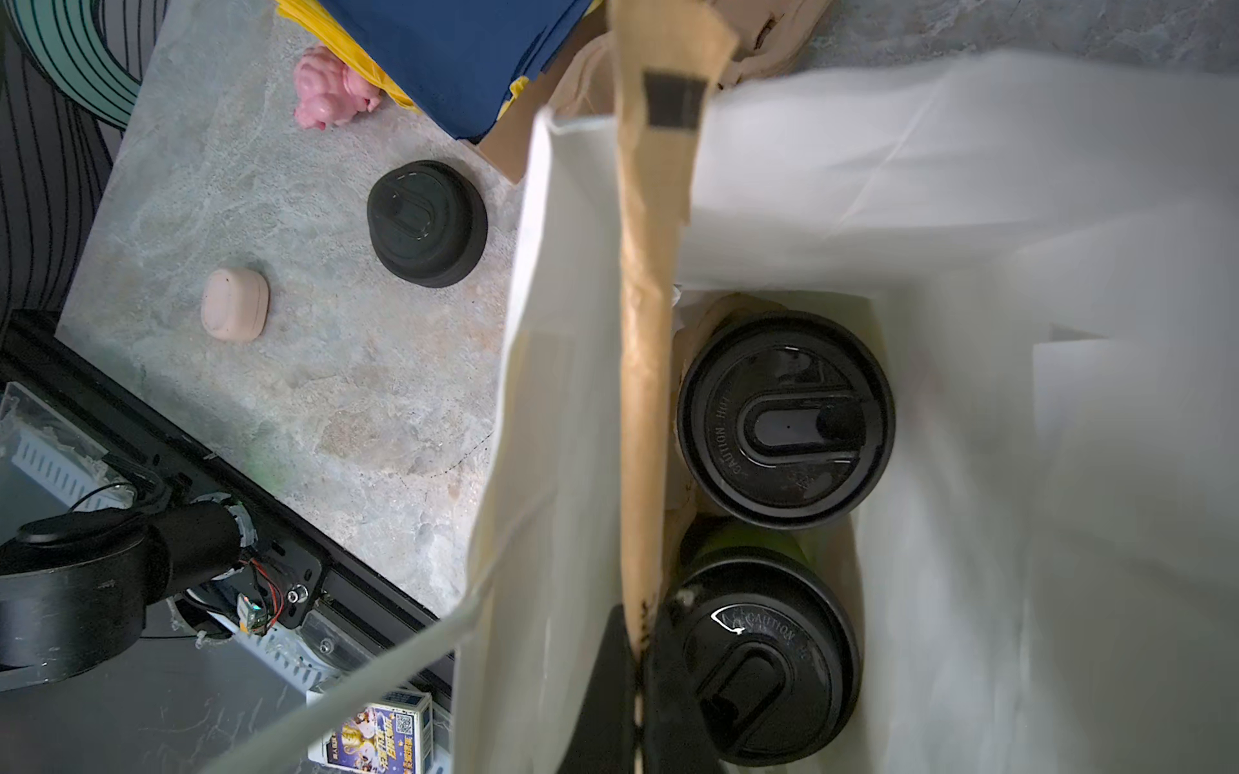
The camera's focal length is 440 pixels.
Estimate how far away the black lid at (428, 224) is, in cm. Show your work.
Physical size ≈ 8.8 cm
Endpoints: (370, 236), (485, 213)
Size in pixels = √((485 - 370)² + (236 - 213)²) = 117 px
Distance from the camera = focal length · physical size / size in pixels = 440 · 8.8 / 117 = 33.1 cm
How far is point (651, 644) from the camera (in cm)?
7.4
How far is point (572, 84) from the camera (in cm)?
25.9
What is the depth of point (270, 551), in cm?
37.9
